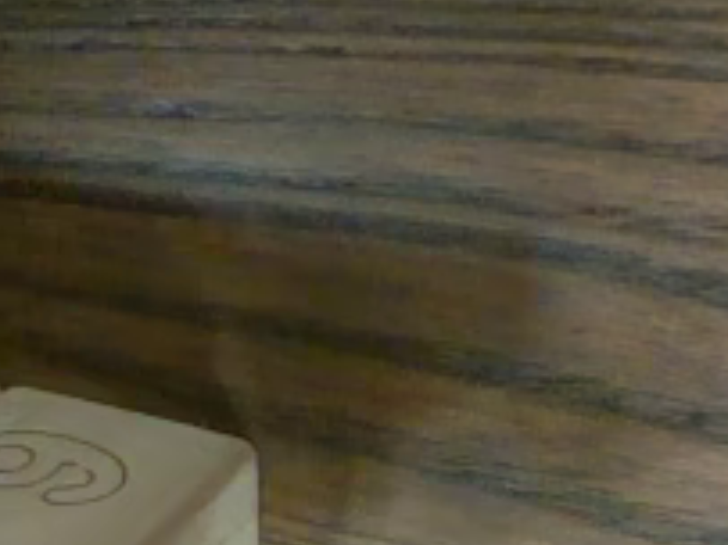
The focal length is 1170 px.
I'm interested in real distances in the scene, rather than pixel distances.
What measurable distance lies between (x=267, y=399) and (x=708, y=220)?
0.138 feet

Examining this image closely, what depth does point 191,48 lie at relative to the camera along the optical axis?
10.0 cm

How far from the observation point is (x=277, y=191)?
10.2 centimetres

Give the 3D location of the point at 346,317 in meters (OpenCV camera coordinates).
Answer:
(-0.002, 0.004, 0.104)

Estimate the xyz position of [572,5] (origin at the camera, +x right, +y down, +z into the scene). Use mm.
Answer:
(15, -19, 89)

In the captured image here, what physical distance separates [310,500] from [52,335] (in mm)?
31

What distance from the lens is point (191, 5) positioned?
0.099m

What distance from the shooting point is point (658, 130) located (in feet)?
0.294

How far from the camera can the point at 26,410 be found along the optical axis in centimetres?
11.4

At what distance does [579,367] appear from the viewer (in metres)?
0.097

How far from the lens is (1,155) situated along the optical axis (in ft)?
0.365

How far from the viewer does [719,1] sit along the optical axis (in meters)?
0.085

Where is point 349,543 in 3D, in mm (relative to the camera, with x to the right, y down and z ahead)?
(-2, 26, 111)

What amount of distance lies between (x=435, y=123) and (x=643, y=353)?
0.080 feet

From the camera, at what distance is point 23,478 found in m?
0.102
